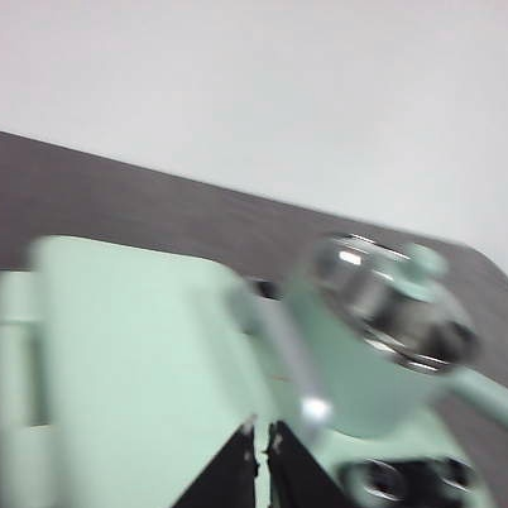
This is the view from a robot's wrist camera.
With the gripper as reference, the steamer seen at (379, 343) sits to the right.
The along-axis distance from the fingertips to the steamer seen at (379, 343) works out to 254 millimetres.
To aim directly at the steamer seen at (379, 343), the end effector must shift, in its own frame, down.
